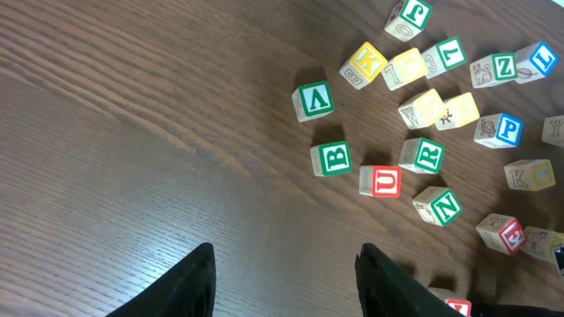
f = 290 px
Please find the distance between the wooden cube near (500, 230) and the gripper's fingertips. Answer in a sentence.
The gap from the gripper tips to the wooden cube near (500, 230) is around 0.312 m.
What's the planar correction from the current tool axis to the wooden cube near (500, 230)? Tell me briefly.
Go 0.230 m to the right and 0.129 m down.
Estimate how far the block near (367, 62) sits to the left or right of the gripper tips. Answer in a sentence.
Measured sideways from the fingers, the position of the block near (367, 62) is 0.081 m to the right.
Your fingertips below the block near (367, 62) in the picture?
Yes.
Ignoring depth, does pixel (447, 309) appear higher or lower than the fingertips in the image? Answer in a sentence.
In the image, pixel (447, 309) appears lower than the fingertips.
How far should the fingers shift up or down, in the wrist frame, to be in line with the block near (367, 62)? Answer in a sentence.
According to the wrist camera, the block near (367, 62) sits relative to the claw's center line at 0.034 m up.
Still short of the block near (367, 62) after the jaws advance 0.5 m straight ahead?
no
